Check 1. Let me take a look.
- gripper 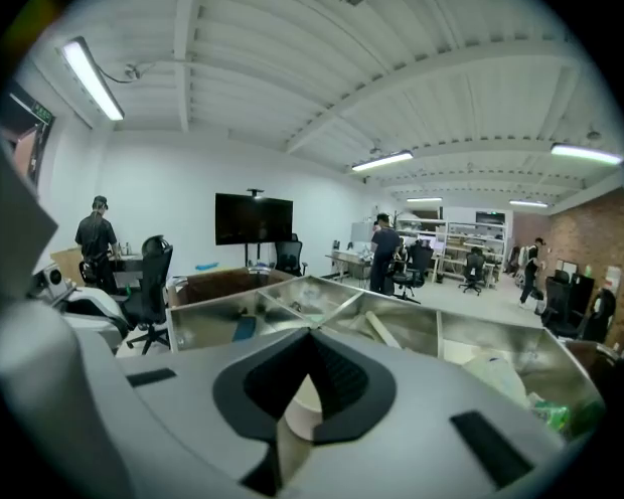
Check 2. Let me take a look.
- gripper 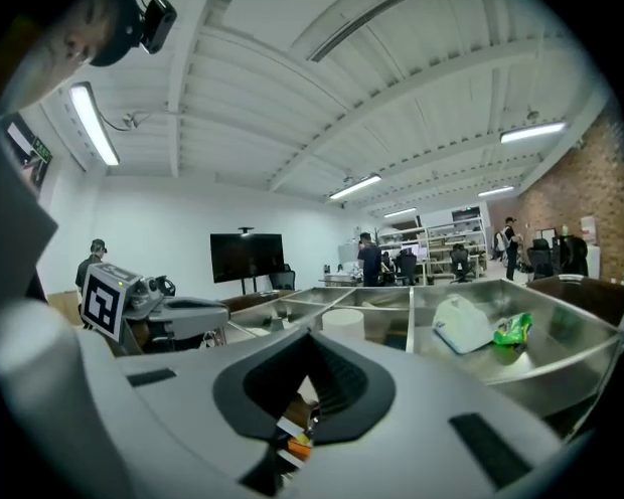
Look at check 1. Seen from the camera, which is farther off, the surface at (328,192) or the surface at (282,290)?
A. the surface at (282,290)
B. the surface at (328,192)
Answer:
B. the surface at (328,192)
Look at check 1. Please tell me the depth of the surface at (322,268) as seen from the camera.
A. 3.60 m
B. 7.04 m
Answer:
A. 3.60 m
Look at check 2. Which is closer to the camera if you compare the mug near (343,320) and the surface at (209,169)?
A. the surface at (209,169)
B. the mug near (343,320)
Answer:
B. the mug near (343,320)
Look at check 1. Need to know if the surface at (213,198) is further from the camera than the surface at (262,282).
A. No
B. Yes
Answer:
B. Yes
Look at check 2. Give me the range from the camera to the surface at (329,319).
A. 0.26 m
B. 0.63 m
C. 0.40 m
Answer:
A. 0.26 m
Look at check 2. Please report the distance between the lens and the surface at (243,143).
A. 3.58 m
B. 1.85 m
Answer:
B. 1.85 m
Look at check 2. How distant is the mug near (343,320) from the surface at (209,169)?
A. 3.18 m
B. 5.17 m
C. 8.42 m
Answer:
A. 3.18 m
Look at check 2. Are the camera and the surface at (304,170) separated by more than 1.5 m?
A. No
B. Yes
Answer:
B. Yes
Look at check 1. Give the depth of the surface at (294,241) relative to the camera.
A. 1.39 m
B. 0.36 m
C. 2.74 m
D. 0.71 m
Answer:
C. 2.74 m
